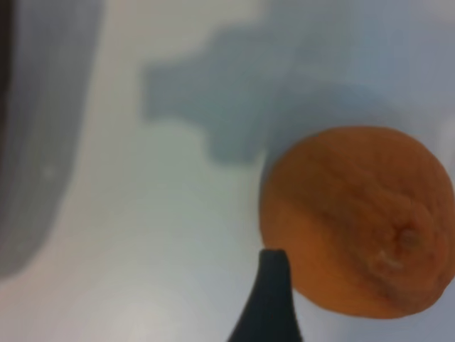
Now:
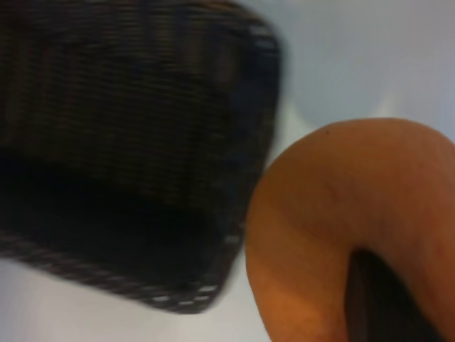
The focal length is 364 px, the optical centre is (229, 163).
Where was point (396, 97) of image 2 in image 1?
out of view
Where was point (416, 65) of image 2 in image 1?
out of view
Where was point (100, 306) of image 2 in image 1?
out of view
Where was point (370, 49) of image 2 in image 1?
out of view
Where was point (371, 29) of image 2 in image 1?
out of view
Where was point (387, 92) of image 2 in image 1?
out of view
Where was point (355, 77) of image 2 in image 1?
out of view
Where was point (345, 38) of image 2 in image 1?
out of view
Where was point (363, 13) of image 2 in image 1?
out of view
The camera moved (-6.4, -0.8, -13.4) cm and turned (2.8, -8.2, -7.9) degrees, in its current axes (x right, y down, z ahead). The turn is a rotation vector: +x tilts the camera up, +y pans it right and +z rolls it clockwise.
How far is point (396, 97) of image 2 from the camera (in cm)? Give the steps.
Same point in image 1: out of view, so can't triangulate
Depth by eye ~ 26.4 cm
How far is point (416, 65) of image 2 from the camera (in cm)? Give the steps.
Same point in image 1: out of view, so can't triangulate
Depth by eye ~ 26.6 cm
